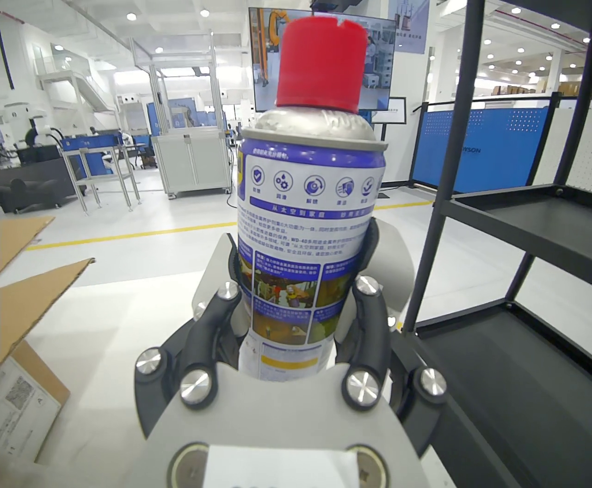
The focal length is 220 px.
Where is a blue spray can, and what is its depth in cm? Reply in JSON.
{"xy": [307, 218], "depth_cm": 7.7}
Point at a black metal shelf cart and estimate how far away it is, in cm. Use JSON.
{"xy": [523, 232], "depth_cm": 27.1}
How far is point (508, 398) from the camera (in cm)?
37.4
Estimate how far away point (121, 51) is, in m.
4.042
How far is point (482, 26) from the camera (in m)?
0.275
